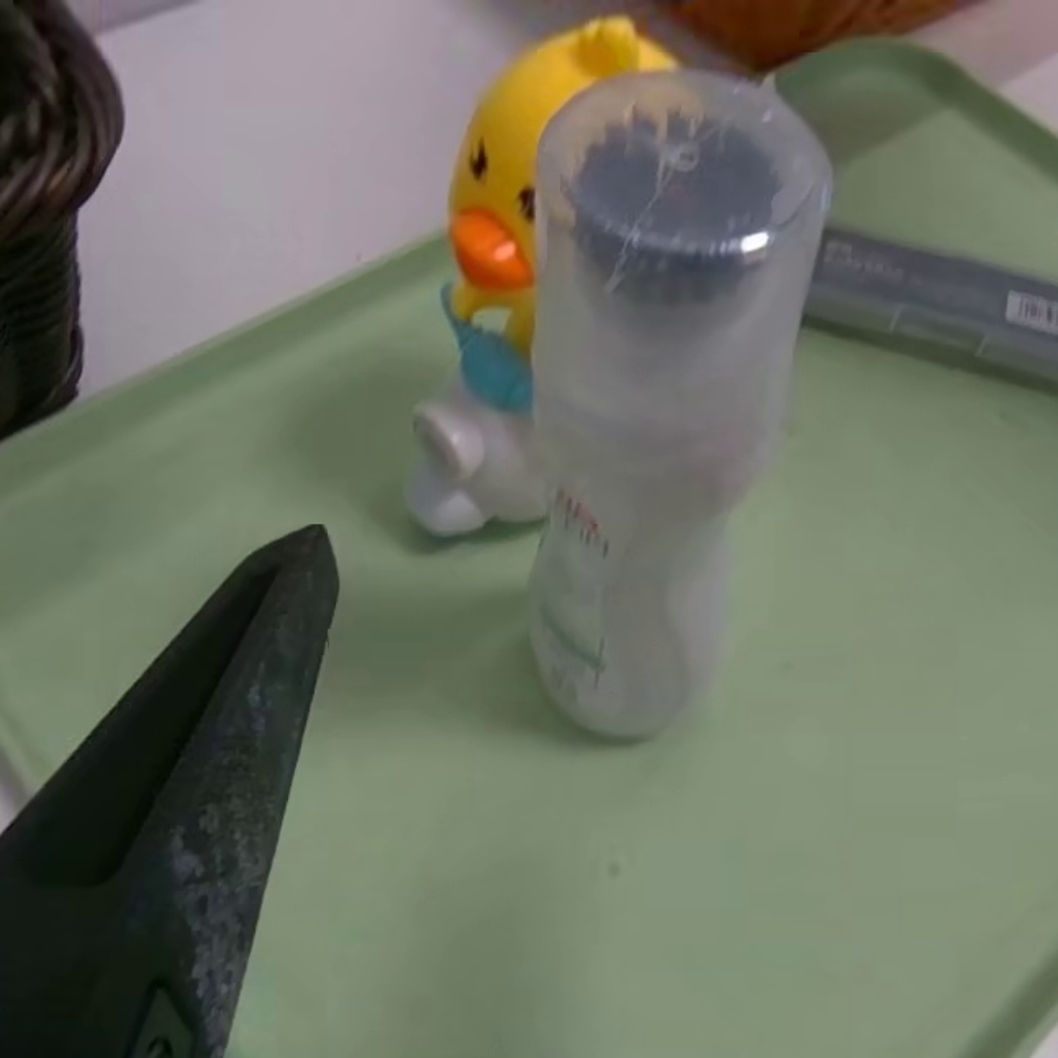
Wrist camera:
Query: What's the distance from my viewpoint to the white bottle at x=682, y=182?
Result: About 133 mm.
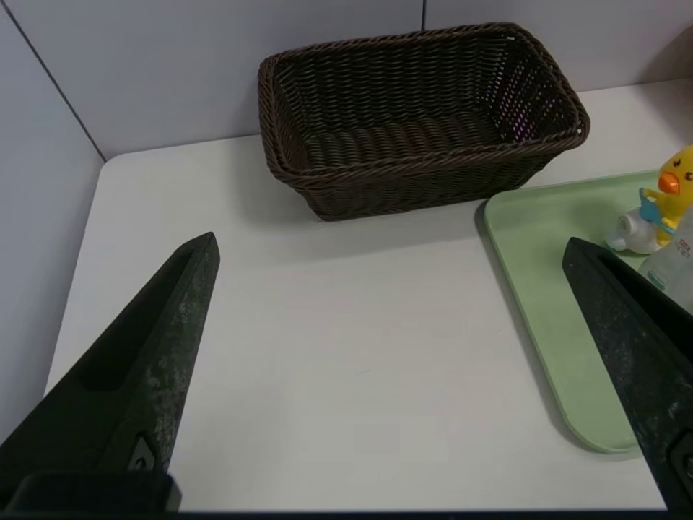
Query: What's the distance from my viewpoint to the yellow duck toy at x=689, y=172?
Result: About 370 mm.
